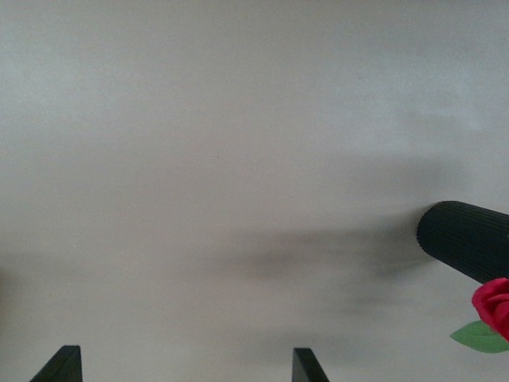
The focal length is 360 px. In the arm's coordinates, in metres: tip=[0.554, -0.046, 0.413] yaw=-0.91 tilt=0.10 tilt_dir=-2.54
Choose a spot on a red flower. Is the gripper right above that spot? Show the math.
Red flower: pixel (491, 297)
Spot straight below the gripper: (205, 207)
Offset right in the image ≈ 0.201 m
Offset up in the image ≈ -0.010 m
Image right, in the arm's axes = (cos(yaw), sin(yaw)) = (cos(-0.91), sin(-0.91)) = (0.614, -0.790)
Image up, in the arm's axes = (-sin(yaw), cos(yaw)) = (0.790, 0.614)
Move = offset right * image right + offset up * image up = 0.201 * (0.614, -0.790) + (-0.010) * (0.790, 0.614) = (0.116, -0.165) m
Goal = tip + move = (0.554, -0.046) + (0.116, -0.165) = (0.670, -0.211) m
Distance to move = sqrt(0.116^2 + (-0.165)^2) = 0.202 m
Lined up (within 0.02 m)? 0.202 >= 0.02, so no
